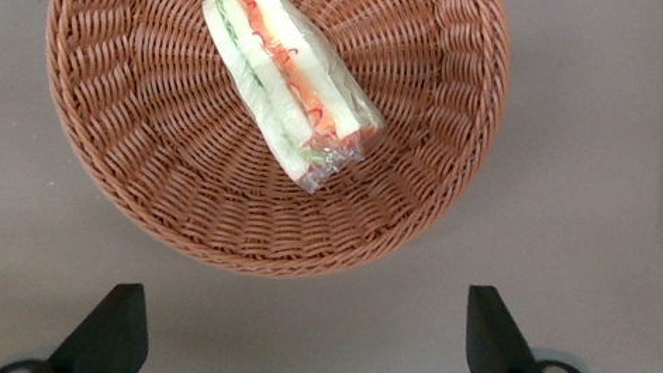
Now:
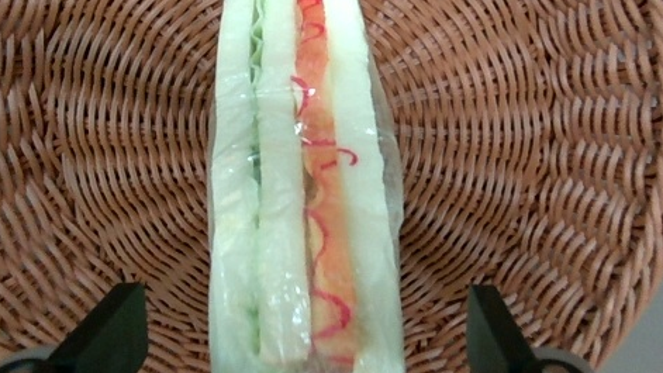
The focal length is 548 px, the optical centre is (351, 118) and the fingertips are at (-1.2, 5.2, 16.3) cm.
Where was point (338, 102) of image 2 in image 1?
[278, 33]
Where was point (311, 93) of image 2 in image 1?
[264, 34]
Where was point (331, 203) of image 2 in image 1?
[294, 73]
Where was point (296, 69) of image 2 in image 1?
[251, 28]
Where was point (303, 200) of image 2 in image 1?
[284, 81]
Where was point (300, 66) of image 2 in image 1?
[252, 26]
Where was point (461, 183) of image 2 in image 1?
[389, 74]
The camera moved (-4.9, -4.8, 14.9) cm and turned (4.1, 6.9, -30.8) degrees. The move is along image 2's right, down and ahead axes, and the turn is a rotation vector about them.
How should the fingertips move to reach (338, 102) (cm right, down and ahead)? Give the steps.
Same point in image 1: (278, 33)
Lens distortion: small
Corrected for the turn = (278, 33) rotated by (-4.1, -6.9, 30.8) degrees = (258, 27)
Disparity in x = 258 - 338 = -80 px
Pixels from centre = 258 - 351 = -93 px
Depth = (focal length * move right - pixels from centre * move ahead) / disparity = (548 * (-4.9) - (-93) * 14.9) / (-80) = (-2685.2 - (-1385.7)) / (-80) = -1299.5 / (-80) = 16.2 cm
Right of the camera = (x - centre x) * depth / focal length = (338 - 351) * 16.2 / 548 = -0.4 cm
Down from the camera = (y - centre y) * depth / focal length = (102 - 118) * 16.2 / 548 = -0.5 cm
Offset = (right, down, depth) - fingertips = (-0.4, -0.5, 16.2) - (-1.2, 5.2, 16.3) = (0.8, -5.7, -0.1) cm
Between the fingers? no
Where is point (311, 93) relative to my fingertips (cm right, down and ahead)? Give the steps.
Same point in image 1: (264, 34)
Lens distortion: small
Corrected for the turn = (264, 34) rotated by (-4.1, -6.9, 30.8) degrees = (245, 20)
Disparity in y = 20 - 93 = -73 px
Pixels from centre = 20 - 118 = -98 px
Depth = (focal length * move down - pixels from centre * move ahead) / disparity = (548 * (-4.8) - (-98) * 14.9) / (-73) = (-2630.4 - (-1460.2)) / (-73) = -1170.2 / (-73) = 16.0 cm
Right of the camera = (x - centre x) * depth / focal length = (311 - 351) * 16.0 / 548 = -1.2 cm
Down from the camera = (y - centre y) * depth / focal length = (93 - 118) * 16.0 / 548 = -0.7 cm
Offset = (right, down, depth) - fingertips = (-1.2, -0.7, 16.0) - (-1.2, 5.2, 16.3) = (0.0, -5.9, -0.3) cm
Between the fingers? no
